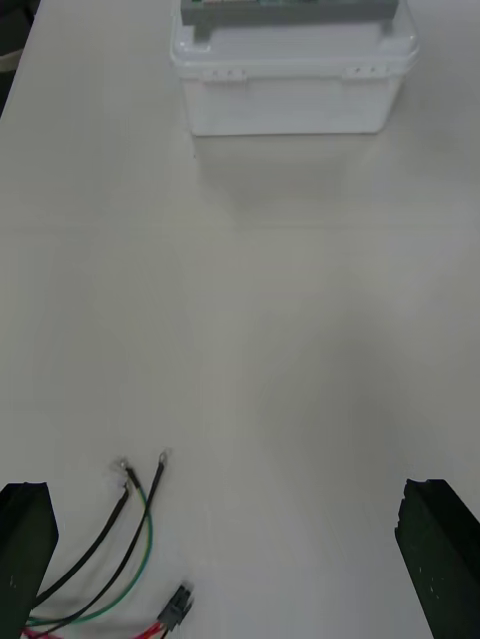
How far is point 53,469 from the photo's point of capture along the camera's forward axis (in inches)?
13.03

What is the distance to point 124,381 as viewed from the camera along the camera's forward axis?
1.187 feet

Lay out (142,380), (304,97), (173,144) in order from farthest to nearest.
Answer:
1. (173,144)
2. (304,97)
3. (142,380)

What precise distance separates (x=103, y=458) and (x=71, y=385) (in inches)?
2.95

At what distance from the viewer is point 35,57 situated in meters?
0.564

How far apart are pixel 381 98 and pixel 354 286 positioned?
207 mm

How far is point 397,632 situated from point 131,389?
0.906 ft

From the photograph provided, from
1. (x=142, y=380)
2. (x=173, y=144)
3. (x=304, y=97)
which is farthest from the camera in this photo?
(x=173, y=144)

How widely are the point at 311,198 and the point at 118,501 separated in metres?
0.361

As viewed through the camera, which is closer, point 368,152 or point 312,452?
point 312,452

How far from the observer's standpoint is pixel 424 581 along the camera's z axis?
9.2 cm

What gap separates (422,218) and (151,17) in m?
0.515

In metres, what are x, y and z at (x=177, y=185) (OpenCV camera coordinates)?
(-0.069, -0.156, 0.458)

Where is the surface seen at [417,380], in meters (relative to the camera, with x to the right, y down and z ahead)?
(0.163, 0.057, 0.353)

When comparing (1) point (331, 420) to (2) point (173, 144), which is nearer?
(1) point (331, 420)

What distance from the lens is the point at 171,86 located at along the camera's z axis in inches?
20.91

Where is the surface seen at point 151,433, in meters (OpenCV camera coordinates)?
(-0.074, 0.101, 0.341)

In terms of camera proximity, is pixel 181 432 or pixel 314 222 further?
pixel 314 222

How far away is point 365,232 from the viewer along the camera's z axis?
42.2 cm

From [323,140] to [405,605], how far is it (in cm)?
47.1

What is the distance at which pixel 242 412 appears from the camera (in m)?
0.346

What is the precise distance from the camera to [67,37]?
58.3 centimetres

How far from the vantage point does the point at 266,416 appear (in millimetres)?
344
